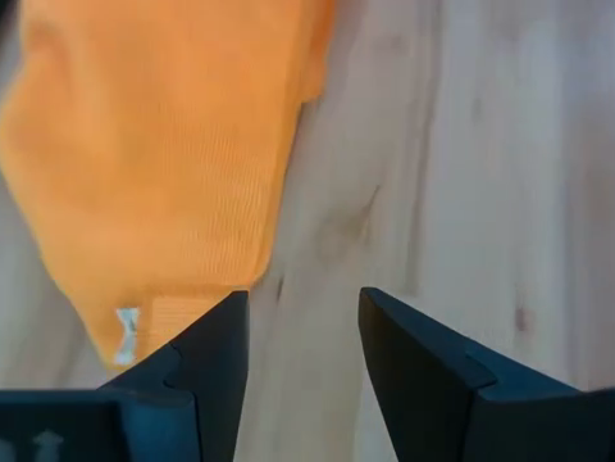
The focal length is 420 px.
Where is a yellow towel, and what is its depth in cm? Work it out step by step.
Position in the image: (141, 130)
Opposite edges: (8, 184), (282, 184)
Span in the image = 282 - 8 = 274 px
Physical span: about 12.4 cm
Distance = focal length * physical span / span in the image = 420 * 12.4 / 274 = 19.0 cm
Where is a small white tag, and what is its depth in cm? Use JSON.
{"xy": [127, 313], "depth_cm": 17.0}
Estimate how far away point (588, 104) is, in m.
0.237
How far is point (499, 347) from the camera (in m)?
0.194
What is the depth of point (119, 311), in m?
0.170
